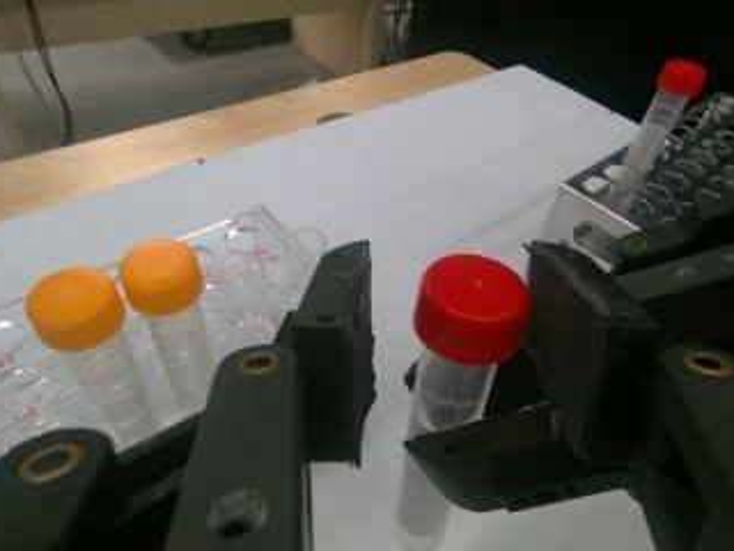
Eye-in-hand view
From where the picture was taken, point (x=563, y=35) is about 1.064 m away.
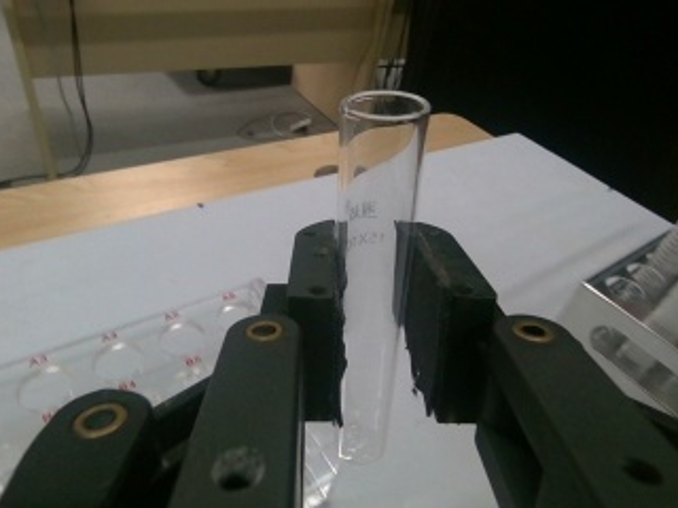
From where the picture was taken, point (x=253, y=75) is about 2.380 m away.
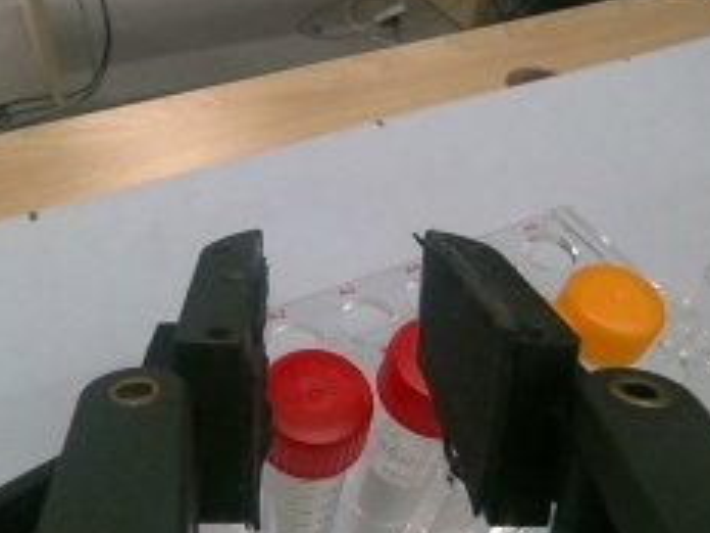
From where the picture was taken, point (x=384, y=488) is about 0.139 m away.
